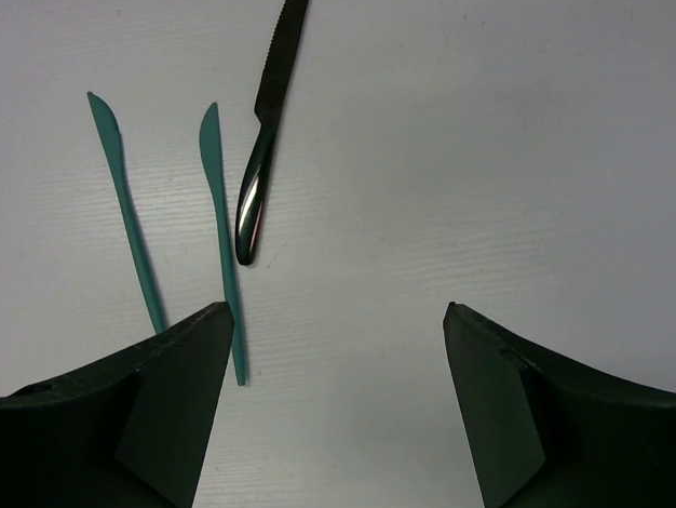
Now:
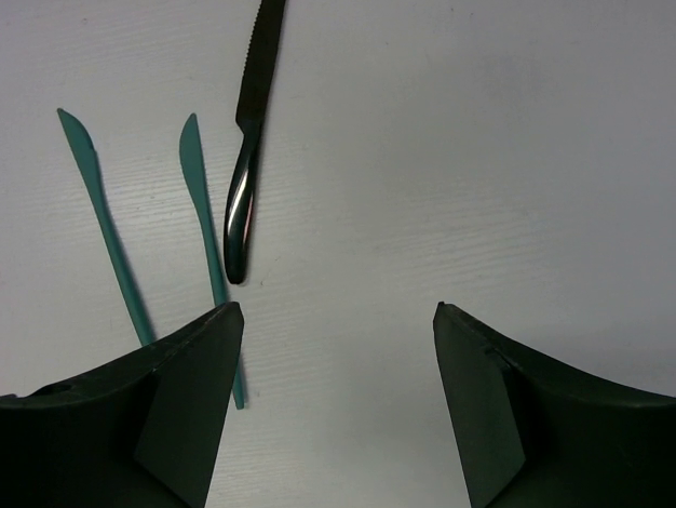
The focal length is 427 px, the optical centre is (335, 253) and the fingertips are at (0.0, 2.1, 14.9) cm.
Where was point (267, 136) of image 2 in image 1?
[283, 127]
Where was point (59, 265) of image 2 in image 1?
[79, 239]
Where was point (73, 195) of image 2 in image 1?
[96, 173]
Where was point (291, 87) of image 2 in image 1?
[308, 82]
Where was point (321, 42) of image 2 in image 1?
[339, 42]
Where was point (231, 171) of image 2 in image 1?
[247, 158]
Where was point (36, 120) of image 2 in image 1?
[66, 101]
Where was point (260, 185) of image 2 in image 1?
[274, 173]
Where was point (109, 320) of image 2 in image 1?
[122, 294]
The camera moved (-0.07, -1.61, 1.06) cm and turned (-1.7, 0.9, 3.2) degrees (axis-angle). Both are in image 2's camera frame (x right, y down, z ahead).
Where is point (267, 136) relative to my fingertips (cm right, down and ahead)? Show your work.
Match in image 1: (283, 127)
Lens distortion: small
Without the rotation = (283, 127) rotated by (1.7, -0.9, -3.2) degrees = (268, 116)
Disparity in y = 116 - 136 = -20 px
Pixels from centre = 116 - 253 = -137 px
Depth = (focal length * move down - pixels from centre * move ahead) / disparity = (427 * (-1.61) - (-137) * 1.06) / (-20) = (-687.47 - (-145.22)) / (-20) = -542.25 / (-20) = 27.1 cm
Right of the camera = (x - centre x) * depth / focal length = (267 - 335) * 27.1 / 427 = -4.3 cm
Down from the camera = (y - centre y) * depth / focal length = (136 - 253) * 27.1 / 427 = -7.4 cm
From the fingertips = (right, down, depth) - fingertips = (-4.3, -7.4, 27.1) - (0.0, 2.1, 14.9) = (-4.3, -9.5, 12.2) cm
Between the fingers? no
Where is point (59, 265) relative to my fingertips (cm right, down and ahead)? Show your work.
Match in image 1: (79, 239)
Lens distortion: small
Without the rotation = (79, 239) rotated by (1.7, -0.9, -3.2) degrees = (69, 241)
Disparity in y = 241 - 265 = -24 px
Pixels from centre = 241 - 253 = -12 px
Depth = (focal length * move down - pixels from centre * move ahead) / disparity = (427 * (-1.61) - (-12) * 1.06) / (-24) = (-687.47 - (-12.72)) / (-24) = -674.75 / (-24) = 28.1 cm
Right of the camera: about -18.4 cm
Down from the camera: about 0.8 cm
From the fingertips = (right, down, depth) - fingertips = (-18.4, 0.8, 28.1) - (0.0, 2.1, 14.9) = (-18.4, -1.3, 13.2) cm
Between the fingers? no
